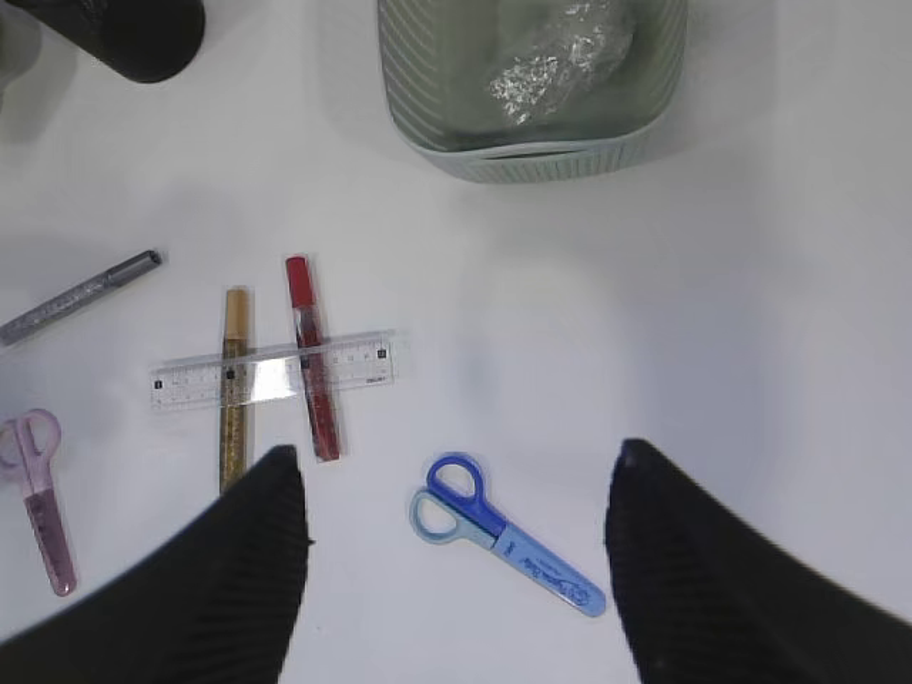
Seen from the wrist camera, the silver glue pen at (x=90, y=291) is offset from the fingertips by 23.9 cm left.
To center on the blue scissors at (x=482, y=526), the arm must translate right.
To line up on the blue scissors at (x=482, y=526), the camera view shows the gripper should go down.
